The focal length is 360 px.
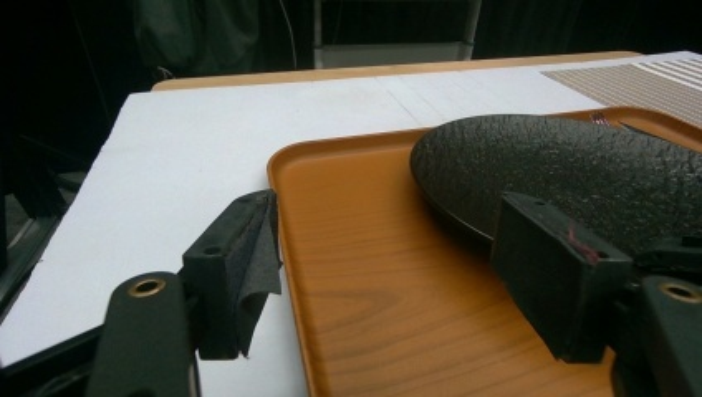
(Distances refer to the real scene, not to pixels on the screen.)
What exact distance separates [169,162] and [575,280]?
0.956 ft

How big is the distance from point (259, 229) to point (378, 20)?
1.775m

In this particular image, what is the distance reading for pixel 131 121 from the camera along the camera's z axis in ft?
1.121

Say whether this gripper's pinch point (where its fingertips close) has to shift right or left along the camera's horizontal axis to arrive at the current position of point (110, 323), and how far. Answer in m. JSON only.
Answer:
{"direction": "left", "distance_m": 0.049}

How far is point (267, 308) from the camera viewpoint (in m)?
0.181

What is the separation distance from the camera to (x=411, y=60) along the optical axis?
1.726 m

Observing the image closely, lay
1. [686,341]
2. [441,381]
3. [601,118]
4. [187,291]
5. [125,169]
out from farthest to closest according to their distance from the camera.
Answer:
[601,118] → [125,169] → [441,381] → [187,291] → [686,341]

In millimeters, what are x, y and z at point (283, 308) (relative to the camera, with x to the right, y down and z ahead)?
(-34, 55, 181)

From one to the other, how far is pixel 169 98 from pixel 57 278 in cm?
24.6

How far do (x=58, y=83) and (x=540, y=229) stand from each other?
1367 mm

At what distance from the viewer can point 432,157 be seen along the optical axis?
263mm

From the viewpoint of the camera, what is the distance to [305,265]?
0.198m

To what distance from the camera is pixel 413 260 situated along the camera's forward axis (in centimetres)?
20.3

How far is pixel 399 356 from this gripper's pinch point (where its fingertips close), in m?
0.077

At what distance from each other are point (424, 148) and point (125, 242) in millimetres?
211

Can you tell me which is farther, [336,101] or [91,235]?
[336,101]

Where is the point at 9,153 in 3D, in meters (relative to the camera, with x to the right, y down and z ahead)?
(-1.003, -0.135, 1.046)

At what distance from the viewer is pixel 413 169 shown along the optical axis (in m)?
0.244

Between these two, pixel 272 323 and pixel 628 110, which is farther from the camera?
pixel 628 110

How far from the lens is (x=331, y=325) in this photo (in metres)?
0.169

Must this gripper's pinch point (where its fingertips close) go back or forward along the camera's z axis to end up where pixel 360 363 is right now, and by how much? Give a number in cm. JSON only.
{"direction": "forward", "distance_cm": 4.1}

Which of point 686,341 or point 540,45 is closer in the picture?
point 686,341

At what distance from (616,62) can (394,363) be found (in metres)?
0.586

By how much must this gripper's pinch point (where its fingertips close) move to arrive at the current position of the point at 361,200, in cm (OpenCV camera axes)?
(-0.3, -0.6, 13.2)

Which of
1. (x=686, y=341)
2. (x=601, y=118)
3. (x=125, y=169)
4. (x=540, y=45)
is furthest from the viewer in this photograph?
(x=540, y=45)

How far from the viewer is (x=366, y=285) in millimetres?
188

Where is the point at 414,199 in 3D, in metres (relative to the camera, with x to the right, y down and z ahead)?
(0.044, 0.000, 0.248)
